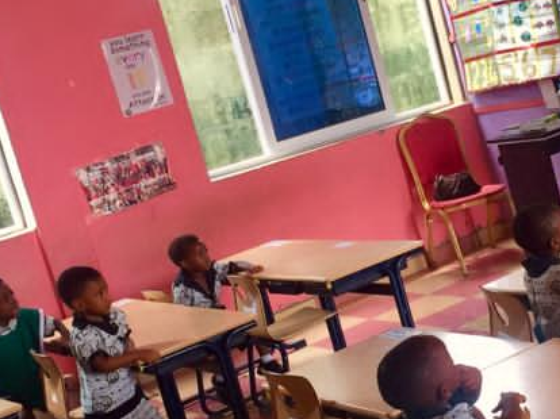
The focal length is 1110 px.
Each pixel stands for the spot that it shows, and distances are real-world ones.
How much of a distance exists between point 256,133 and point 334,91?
62 centimetres

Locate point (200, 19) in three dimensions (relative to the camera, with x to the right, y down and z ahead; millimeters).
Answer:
(-455, -1118, 6692)

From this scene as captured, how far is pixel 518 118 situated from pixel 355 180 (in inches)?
44.1

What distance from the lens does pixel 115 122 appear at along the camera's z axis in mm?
6203

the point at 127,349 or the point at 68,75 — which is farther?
the point at 68,75

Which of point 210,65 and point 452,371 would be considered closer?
point 452,371

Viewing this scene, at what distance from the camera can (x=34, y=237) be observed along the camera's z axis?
19.7 feet

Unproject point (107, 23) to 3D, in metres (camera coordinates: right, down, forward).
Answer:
(-0.92, -1.01, 6.22)

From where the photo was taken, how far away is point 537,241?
331cm

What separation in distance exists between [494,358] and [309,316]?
6.72 feet

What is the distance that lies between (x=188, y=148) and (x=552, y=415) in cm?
429

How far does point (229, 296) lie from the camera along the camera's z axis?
6.25 m

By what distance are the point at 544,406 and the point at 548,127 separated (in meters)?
4.00

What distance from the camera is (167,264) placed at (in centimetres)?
630

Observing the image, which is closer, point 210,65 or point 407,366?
point 407,366

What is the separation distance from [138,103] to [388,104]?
1776 millimetres

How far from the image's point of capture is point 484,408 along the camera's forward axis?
252cm

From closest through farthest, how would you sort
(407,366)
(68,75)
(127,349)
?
1. (407,366)
2. (127,349)
3. (68,75)

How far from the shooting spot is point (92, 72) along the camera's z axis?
6.16m

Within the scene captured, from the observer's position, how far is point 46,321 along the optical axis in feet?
16.3

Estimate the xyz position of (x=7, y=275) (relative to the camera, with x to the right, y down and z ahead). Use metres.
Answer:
(-1.38, 0.34, 5.89)

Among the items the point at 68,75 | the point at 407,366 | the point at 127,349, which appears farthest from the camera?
the point at 68,75

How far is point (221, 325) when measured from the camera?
4281 millimetres
